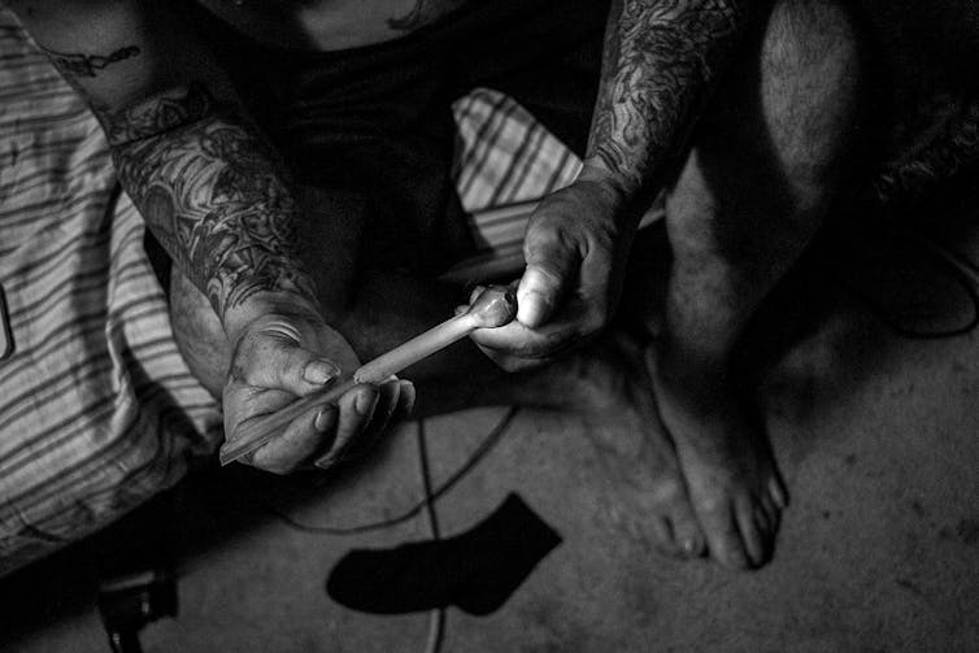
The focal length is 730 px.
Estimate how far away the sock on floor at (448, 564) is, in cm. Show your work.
Edges: (343, 607), (557, 530)
Real size ≈ 28.7 cm
Apparent size = √((557 − 343)² + (607 − 530)²) = 227 px
Depth = focal length × real size / apparent size = 730 × 28.7 / 227 = 92.3 cm
